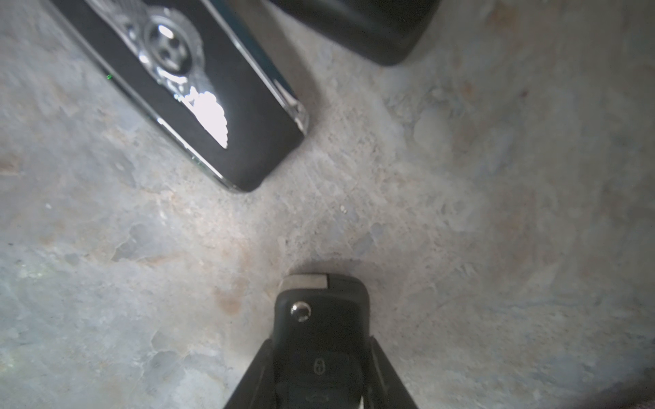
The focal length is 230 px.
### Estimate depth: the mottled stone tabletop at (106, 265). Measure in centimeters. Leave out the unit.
8.9

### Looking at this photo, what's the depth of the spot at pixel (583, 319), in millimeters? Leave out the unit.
96

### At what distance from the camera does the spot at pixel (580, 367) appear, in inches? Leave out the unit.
4.0

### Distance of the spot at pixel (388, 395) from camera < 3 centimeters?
no

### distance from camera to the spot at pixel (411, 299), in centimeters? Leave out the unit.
9.3

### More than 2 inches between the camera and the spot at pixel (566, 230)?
yes

